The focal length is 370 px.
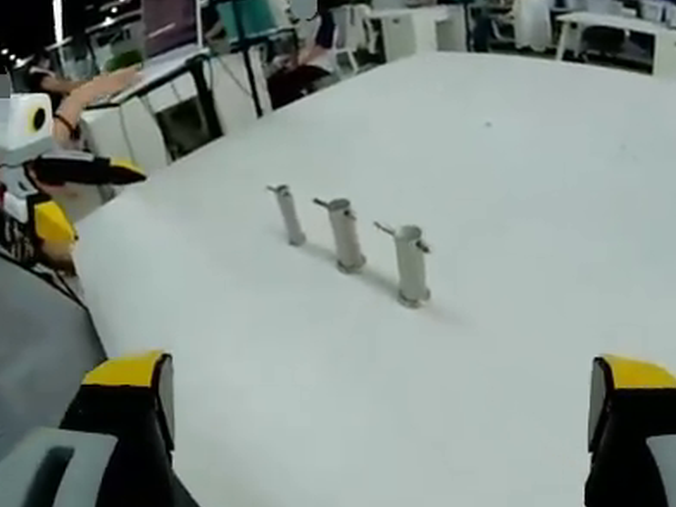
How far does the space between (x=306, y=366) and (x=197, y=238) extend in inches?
9.35

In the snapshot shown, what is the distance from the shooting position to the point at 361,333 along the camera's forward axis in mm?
270

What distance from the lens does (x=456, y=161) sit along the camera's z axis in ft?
1.463

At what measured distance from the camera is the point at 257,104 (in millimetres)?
1970

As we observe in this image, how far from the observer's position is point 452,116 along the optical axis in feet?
1.870

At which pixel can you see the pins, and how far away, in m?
[342,233], 0.302 m

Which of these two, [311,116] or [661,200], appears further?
[311,116]

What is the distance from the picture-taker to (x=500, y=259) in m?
0.296

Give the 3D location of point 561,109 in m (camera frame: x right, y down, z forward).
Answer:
(0.400, -0.247, 0.528)

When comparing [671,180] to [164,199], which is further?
[164,199]

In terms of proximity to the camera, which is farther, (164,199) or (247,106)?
(247,106)

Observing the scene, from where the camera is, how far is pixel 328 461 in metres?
0.197

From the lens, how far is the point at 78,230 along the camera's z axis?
0.514m

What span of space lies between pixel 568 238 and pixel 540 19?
14.046ft

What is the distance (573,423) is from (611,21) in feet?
11.280

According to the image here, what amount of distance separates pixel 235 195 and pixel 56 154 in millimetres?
252

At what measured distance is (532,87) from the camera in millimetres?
641

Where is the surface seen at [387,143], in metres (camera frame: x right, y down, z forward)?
(0.073, -0.163, 0.527)
